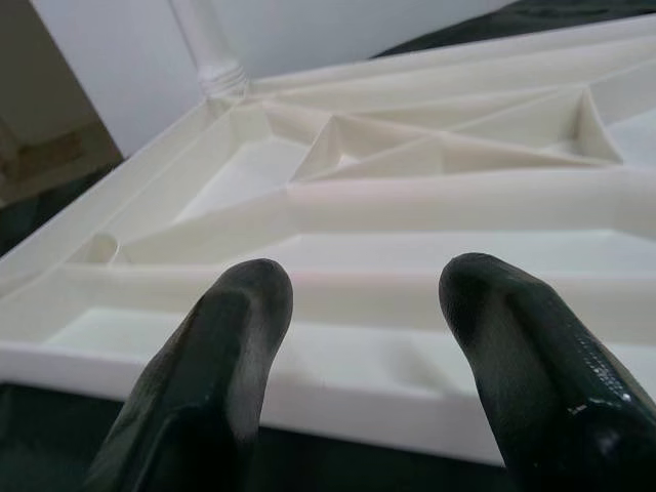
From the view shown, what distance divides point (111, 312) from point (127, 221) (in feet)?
0.194

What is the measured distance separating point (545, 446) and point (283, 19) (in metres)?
0.462

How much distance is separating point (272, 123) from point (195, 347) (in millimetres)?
291

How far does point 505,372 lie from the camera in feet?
0.236

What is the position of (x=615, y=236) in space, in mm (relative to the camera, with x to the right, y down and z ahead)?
(115, -4, 169)

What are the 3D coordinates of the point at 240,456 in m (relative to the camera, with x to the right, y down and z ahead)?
(-0.015, 0.033, 0.065)

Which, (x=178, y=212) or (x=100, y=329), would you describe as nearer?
(x=100, y=329)

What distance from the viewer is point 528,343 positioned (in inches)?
2.59

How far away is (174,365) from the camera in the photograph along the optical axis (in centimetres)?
6.2

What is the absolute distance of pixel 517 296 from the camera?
0.073 metres

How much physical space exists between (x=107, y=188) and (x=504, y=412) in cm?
23.9

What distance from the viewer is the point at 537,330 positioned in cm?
6.6

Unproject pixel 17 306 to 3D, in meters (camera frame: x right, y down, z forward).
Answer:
(-0.143, 0.028, 0.188)

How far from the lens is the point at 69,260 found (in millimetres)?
208

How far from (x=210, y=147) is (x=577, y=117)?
0.240m

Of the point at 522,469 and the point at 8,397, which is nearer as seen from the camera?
the point at 522,469

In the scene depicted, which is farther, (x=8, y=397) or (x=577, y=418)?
(x=8, y=397)

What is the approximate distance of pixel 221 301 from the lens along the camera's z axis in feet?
0.241

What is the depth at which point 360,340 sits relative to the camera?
15.1 centimetres

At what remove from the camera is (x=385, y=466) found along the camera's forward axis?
0.123 metres

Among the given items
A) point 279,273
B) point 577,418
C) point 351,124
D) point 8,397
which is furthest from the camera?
point 351,124

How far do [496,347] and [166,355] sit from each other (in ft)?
0.187

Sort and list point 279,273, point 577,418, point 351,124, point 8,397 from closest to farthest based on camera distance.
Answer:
point 577,418, point 279,273, point 8,397, point 351,124
